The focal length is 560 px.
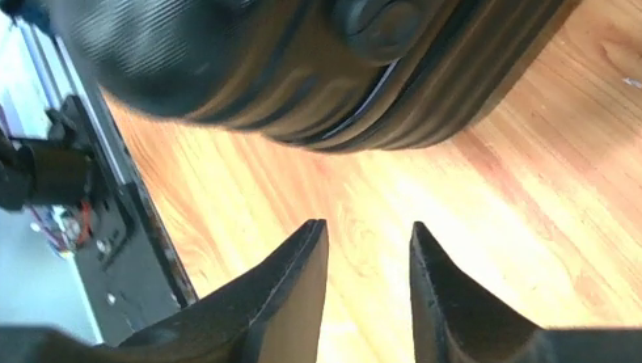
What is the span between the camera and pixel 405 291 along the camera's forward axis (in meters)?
0.354

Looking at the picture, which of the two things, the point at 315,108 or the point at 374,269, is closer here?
the point at 315,108

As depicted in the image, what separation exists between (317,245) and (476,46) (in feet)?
0.479

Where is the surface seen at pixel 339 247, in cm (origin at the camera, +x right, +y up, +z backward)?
(1.4, -4.5, -39.2)

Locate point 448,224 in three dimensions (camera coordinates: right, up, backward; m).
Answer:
(0.078, -0.026, -0.335)

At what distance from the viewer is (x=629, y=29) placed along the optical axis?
26.7cm

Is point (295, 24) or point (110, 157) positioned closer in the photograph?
point (295, 24)

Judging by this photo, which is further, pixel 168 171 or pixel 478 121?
pixel 168 171

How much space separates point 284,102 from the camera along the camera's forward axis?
204mm

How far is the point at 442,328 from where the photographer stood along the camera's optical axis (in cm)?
7.9

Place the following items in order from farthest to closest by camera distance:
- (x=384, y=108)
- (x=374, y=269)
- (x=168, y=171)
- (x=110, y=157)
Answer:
(x=110, y=157), (x=168, y=171), (x=374, y=269), (x=384, y=108)

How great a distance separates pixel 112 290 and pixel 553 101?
0.460 metres

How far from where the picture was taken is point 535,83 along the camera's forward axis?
30.1cm

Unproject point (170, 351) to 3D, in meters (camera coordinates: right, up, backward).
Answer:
(-0.017, -0.020, -0.068)

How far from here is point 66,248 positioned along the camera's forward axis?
642 millimetres

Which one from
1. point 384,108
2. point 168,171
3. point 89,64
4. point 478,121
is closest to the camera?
point 89,64

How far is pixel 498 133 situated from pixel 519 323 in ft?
0.820

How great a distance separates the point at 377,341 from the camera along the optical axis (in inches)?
14.44

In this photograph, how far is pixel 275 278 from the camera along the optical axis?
0.105 meters

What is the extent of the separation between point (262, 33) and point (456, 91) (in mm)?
121

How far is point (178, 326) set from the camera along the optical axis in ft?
0.272

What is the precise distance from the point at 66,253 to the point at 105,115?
159mm

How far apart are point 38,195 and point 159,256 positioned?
0.132 metres
